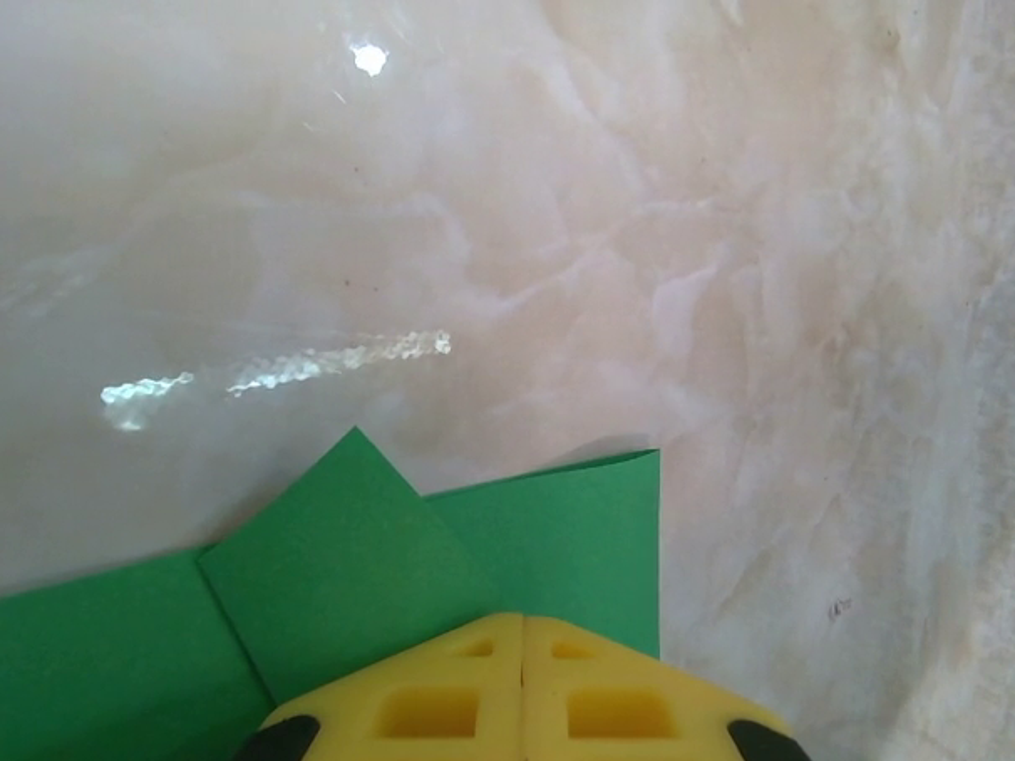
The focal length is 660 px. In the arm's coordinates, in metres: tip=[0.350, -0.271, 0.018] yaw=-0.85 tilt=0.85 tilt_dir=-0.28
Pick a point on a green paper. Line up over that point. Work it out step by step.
Green paper: pixel (565, 540)
Going straight down, the gripper lands at: (503, 639)
Error right in the picture ≈ 0.011 m
Error up in the picture ≈ 0.014 m
Picture right, in the arm's axes = (cos(yaw), sin(yaw)) = (cos(-0.85), sin(-0.85)) = (0.660, -0.751)
Picture up, in the arm's axes = (-sin(yaw), cos(yaw)) = (0.751, 0.660)
Move = error right × picture right + error up × picture up = 0.011 × (0.660, -0.751) + 0.014 × (0.751, 0.660) = (0.018, 0.001) m
Target = tip + move = (0.350, -0.271) + (0.018, 0.001) = (0.368, -0.270) m
Length of the move = √(0.018² + 0.001²) = 0.018 m
Lined up before the move (within 0.02 m)? 0.018 < 0.02, so yes
